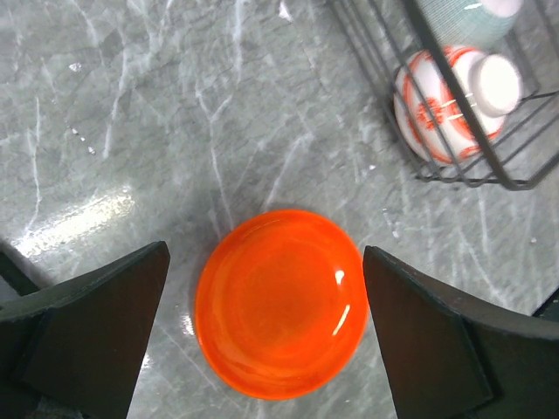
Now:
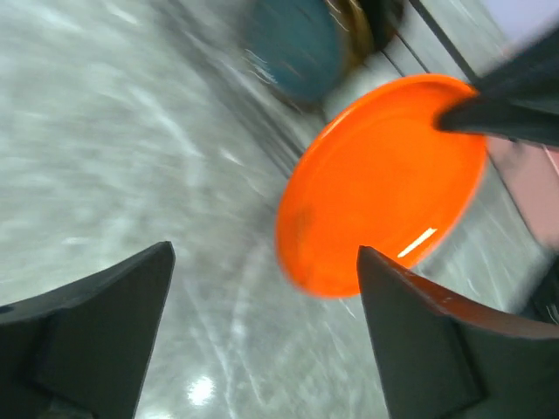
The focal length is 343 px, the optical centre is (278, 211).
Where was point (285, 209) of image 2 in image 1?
moved
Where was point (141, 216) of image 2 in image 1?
[161, 59]
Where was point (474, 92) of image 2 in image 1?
moved
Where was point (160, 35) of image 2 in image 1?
out of view
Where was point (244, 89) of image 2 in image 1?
out of view
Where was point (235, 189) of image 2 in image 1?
[282, 54]
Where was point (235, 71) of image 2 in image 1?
out of view
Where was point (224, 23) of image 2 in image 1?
out of view
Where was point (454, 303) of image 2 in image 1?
on the gripper
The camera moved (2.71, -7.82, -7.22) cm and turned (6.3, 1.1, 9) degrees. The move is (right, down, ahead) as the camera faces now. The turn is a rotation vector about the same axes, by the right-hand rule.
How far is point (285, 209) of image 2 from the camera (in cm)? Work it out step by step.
Match in image 1: it moved, so can't triangulate
Estimated depth ~ 17.6 cm
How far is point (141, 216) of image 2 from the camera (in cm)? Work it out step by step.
Match in image 1: (161, 59)
Lens distortion: small
Corrected for the turn = (161, 59) rotated by (-6.3, -1.1, -9) degrees = (139, 121)
Disparity in y = 121 - 216 = -95 px
Pixels from centre = 121 - 211 = -90 px
Depth = (focal length * move down - pixels from centre * move ahead) / disparity = (343 * (-7.82) - (-90) * (-7.22)) / (-95) = (-2682.26 - 649.8) / (-95) = -3332.06 / (-95) = 35.1 cm
